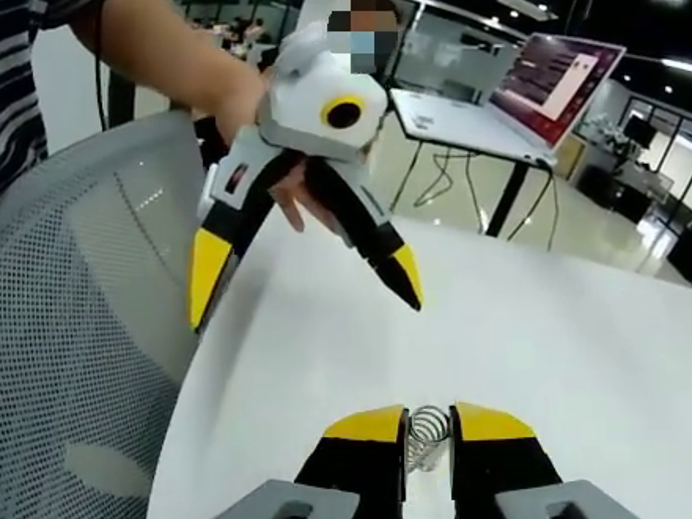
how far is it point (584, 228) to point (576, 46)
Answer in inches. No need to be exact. around 128 inches
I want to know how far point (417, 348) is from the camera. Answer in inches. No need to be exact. around 12 inches
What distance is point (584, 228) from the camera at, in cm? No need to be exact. around 290 centimetres
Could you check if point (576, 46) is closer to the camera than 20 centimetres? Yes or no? no
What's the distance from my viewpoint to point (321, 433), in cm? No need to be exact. around 22 centimetres
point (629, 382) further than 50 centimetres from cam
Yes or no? no
